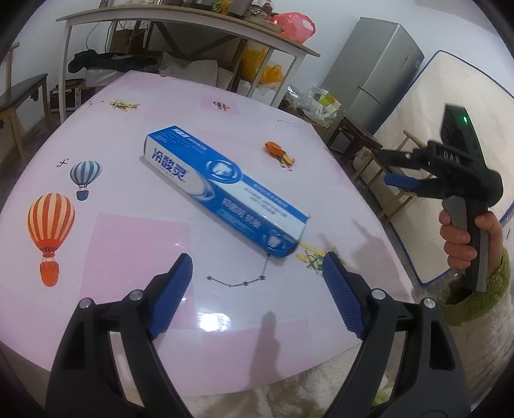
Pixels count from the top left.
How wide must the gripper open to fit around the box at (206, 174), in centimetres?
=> 5.3 cm.
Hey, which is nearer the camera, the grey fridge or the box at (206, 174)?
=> The box.
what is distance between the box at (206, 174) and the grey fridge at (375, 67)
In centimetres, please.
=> 193.7 cm.
